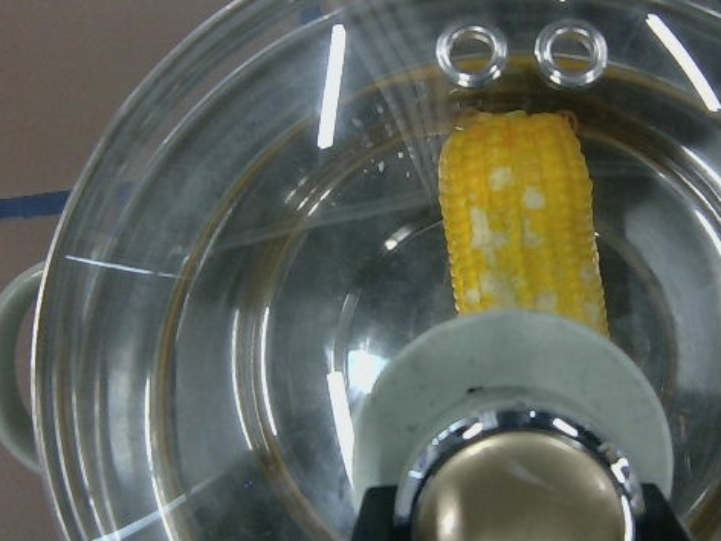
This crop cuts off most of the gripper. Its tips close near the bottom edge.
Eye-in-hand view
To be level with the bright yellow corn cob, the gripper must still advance 7.1 centimeters.
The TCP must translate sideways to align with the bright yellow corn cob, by 0.7 centimeters to the right.
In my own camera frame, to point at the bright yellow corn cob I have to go up.
